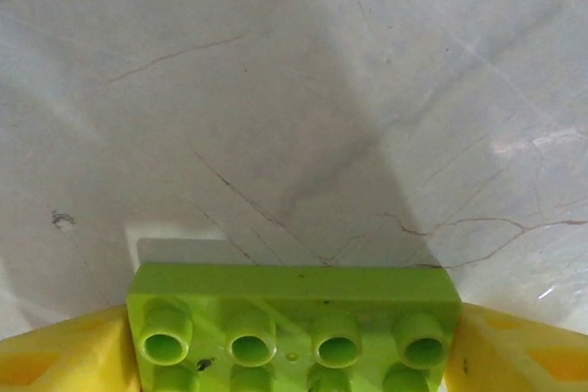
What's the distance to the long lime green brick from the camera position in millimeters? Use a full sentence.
The depth at the long lime green brick is 80 millimetres.
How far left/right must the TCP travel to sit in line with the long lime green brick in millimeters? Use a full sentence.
Measured left/right from the fingertips, the long lime green brick sits 8 millimetres left.
